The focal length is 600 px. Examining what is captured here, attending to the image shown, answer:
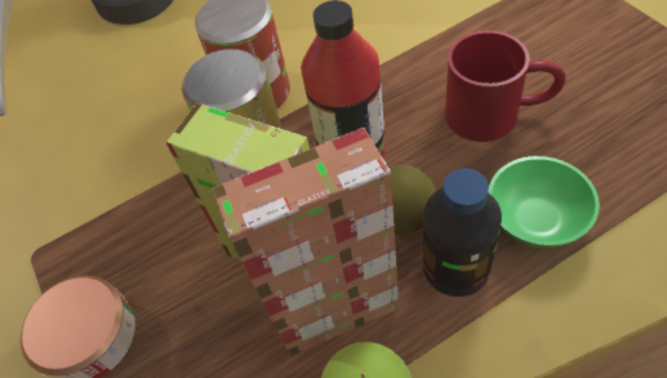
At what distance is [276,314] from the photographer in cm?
40.9

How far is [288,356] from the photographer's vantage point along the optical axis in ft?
1.563

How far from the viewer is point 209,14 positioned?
0.561 meters

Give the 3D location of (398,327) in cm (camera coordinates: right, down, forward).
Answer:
(5.2, 11.1, 48.0)

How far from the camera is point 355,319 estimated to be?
470mm

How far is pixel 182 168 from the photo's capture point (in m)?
0.424

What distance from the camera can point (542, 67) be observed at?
1.744ft

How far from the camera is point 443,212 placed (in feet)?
1.376

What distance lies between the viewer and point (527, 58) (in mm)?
525

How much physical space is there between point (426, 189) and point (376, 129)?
0.075 metres

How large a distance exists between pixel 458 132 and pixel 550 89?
91 millimetres

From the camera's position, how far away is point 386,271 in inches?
16.77

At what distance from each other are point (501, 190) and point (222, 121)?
0.840 feet

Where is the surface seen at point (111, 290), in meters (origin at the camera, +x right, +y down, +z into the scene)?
(-0.183, 0.084, 0.489)

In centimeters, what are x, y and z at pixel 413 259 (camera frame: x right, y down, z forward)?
(6.9, 6.1, 51.2)

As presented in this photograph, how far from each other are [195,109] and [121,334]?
19.8 cm
